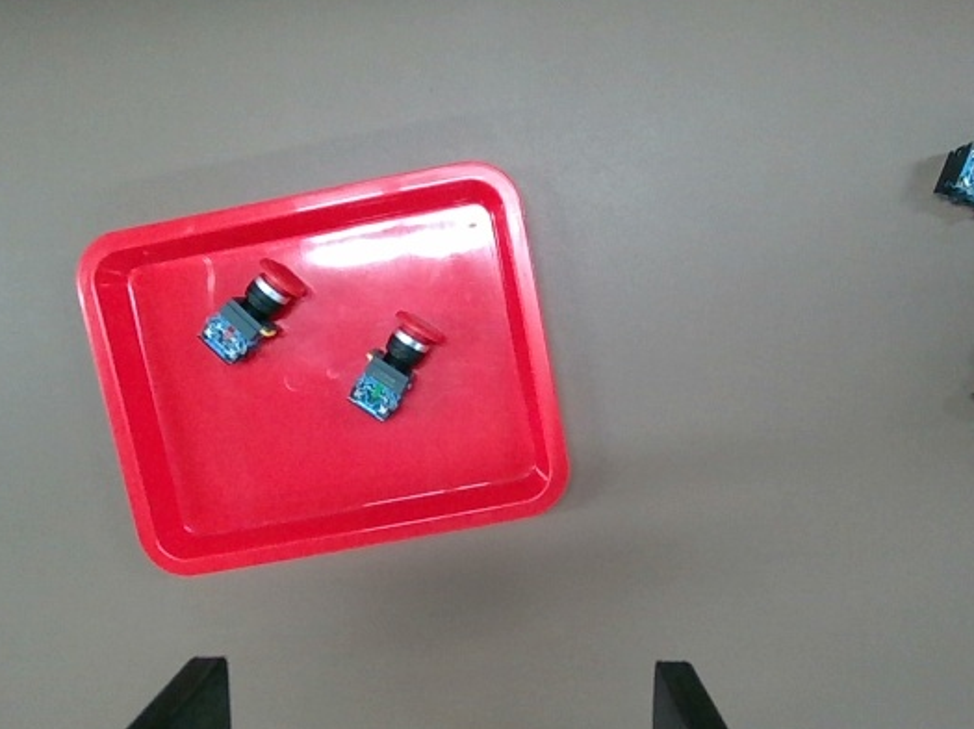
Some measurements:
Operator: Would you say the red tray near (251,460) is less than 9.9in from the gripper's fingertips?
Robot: No
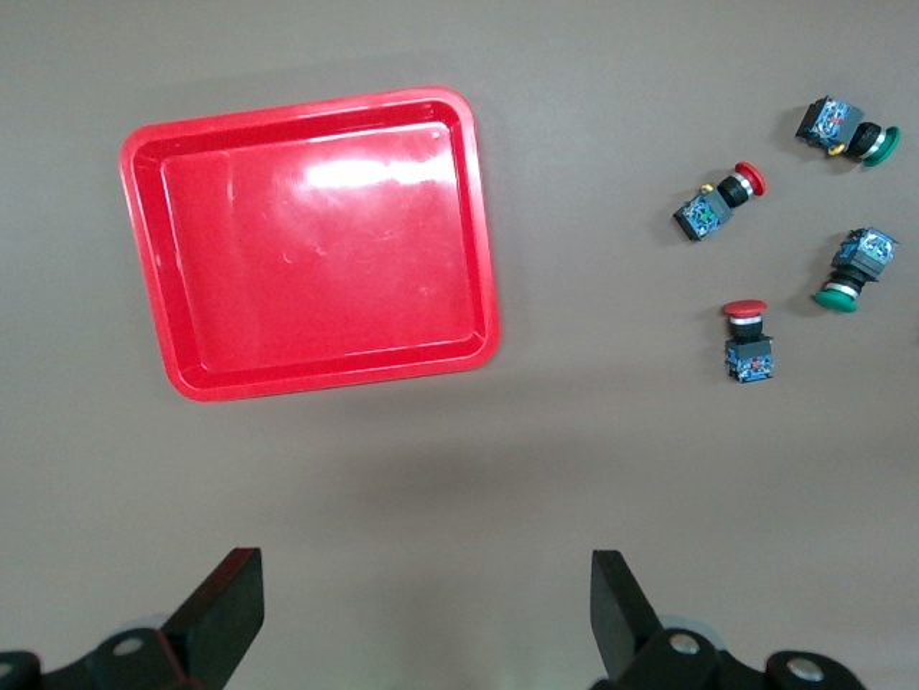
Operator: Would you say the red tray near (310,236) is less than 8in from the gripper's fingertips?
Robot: No
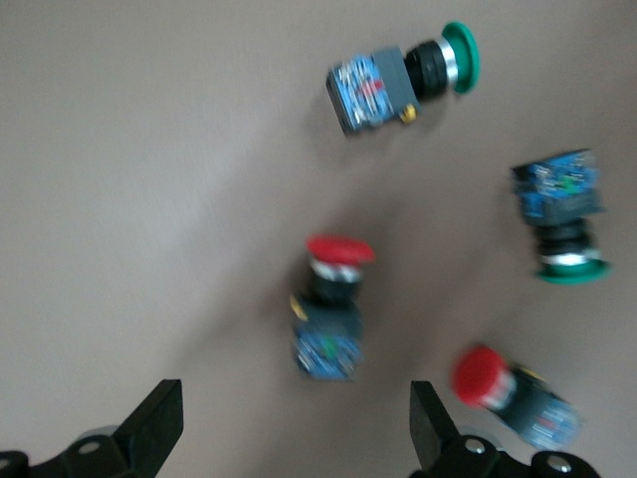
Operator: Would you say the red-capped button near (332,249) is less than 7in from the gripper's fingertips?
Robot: Yes
